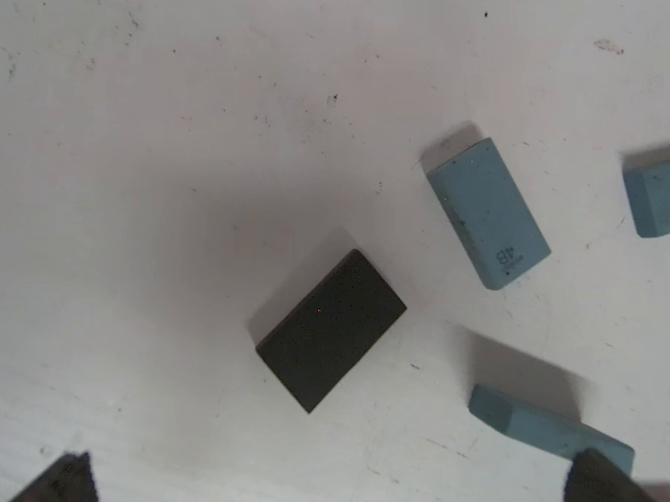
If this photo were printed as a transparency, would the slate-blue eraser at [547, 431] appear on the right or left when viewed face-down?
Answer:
left
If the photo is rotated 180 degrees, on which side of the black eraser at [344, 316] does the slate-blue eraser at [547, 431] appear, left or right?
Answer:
left
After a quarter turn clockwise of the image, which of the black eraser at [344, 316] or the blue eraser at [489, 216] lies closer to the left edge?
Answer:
the black eraser
